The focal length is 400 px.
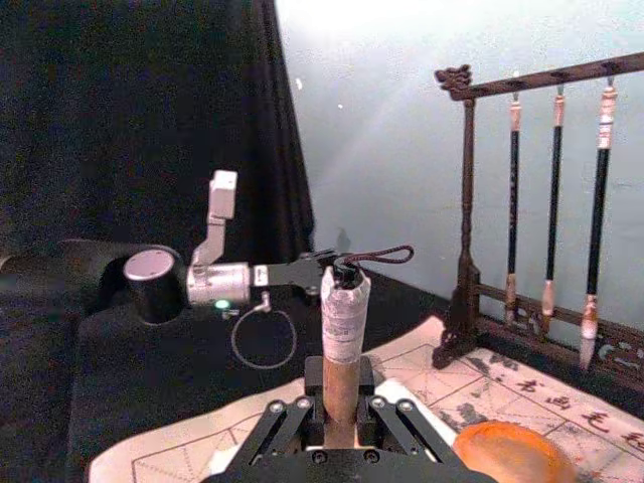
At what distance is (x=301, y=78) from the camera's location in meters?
1.01

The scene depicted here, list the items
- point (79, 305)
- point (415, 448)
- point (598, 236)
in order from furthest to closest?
point (79, 305)
point (598, 236)
point (415, 448)

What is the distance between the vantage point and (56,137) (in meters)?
0.85

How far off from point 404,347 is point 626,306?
27.7cm

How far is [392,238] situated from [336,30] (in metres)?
0.46

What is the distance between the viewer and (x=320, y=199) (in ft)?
3.50

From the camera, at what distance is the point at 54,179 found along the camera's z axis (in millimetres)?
854

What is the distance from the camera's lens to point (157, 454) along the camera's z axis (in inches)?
16.27

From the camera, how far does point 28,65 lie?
80.9 centimetres

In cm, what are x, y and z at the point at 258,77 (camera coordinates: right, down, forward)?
(-16.3, -43.5, 104.6)

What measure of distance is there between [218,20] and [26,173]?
0.57 meters

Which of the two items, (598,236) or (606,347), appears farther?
(606,347)

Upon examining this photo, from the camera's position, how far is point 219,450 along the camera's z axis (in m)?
0.41

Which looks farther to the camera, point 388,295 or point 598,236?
point 388,295

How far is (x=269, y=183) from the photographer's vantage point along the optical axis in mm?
1103

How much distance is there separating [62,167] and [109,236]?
7.00 inches

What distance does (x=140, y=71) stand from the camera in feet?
3.00

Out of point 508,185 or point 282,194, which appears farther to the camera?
point 282,194

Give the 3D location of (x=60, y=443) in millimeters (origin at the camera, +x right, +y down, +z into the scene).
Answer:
(-570, 444, 864)

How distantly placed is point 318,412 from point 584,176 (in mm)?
490

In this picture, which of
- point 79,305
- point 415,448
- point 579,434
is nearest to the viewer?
point 415,448

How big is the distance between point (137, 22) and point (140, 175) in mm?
347

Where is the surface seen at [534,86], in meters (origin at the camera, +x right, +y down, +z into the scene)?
(0.211, -0.153, 0.385)
